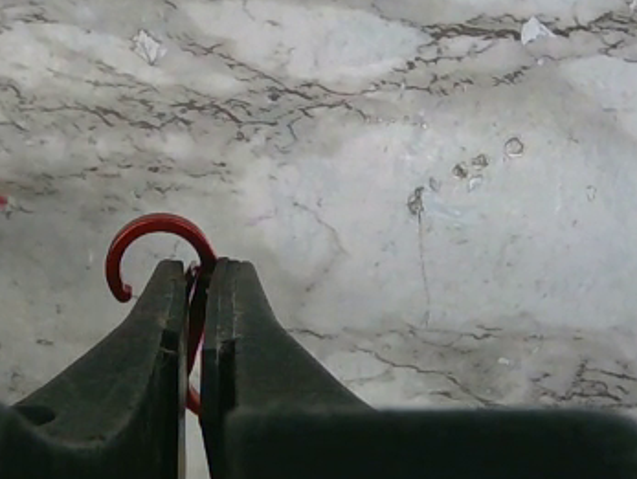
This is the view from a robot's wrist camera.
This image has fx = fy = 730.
is pixel <195, 28> behind pixel <279, 391> depth-wise
[1] No [2] Yes
Answer:
2
is pixel <289, 353> behind pixel <314, 116> depth-wise
[1] Yes [2] No
Answer:
2
How far into the scene is pixel <476, 228>, counting from the camera?
[1] 108cm [2] 51cm [3] 24cm
Answer:
3
What distance is pixel <636, 72> from the camera at?
[1] 39cm [2] 24cm [3] 64cm [4] 15cm
Answer:
2
So how far away from us is pixel <538, 89> in this picture?
[1] 24cm [2] 47cm
Answer:
1
how far is pixel <195, 28> from pixel <289, 353> in real life
[1] 27cm [2] 16cm [3] 9cm
Answer:
2
